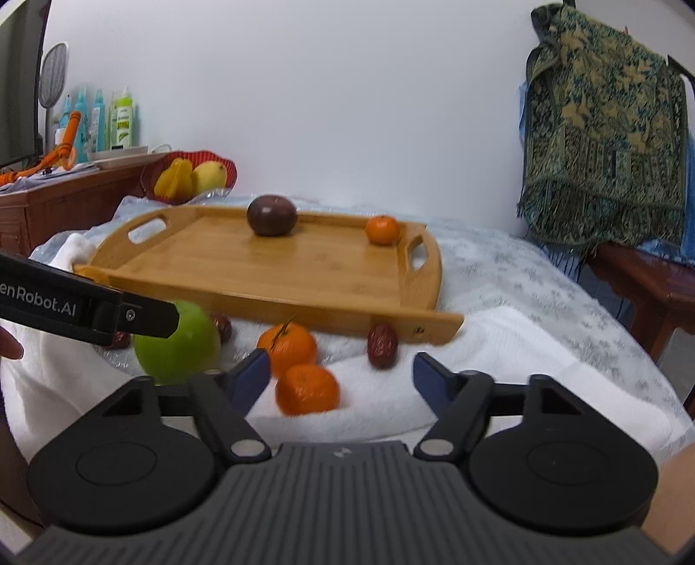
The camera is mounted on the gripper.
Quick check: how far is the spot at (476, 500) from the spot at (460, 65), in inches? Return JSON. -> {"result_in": 34.0}
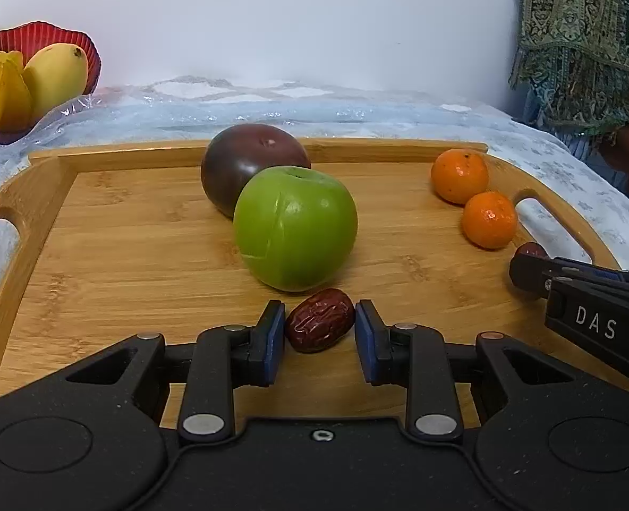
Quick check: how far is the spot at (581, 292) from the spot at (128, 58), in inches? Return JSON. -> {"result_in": 25.6}
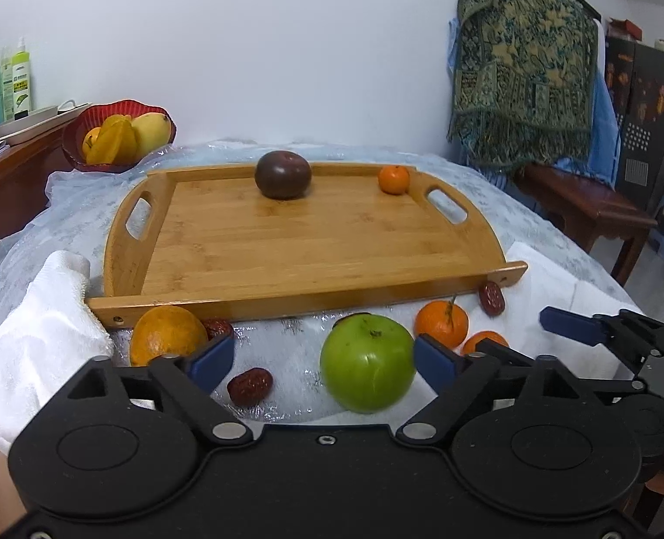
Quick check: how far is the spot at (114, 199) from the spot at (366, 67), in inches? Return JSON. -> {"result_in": 25.1}
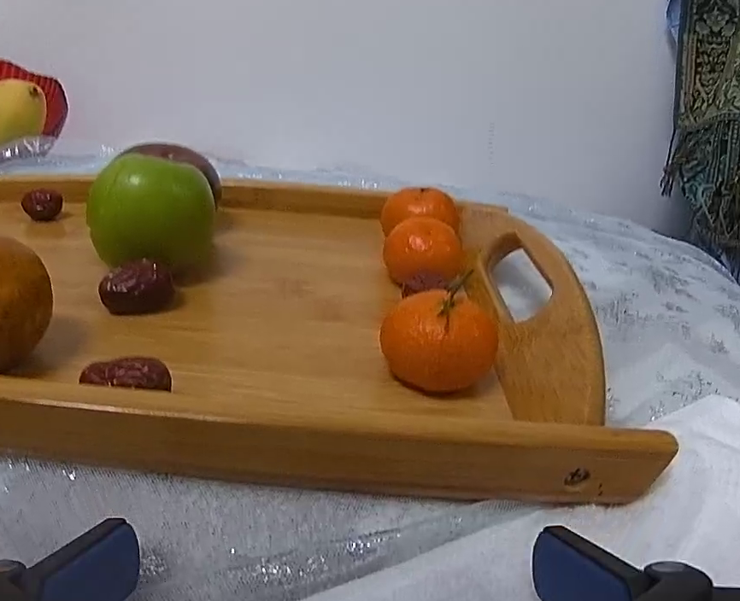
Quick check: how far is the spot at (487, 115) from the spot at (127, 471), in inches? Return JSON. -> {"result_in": 26.1}
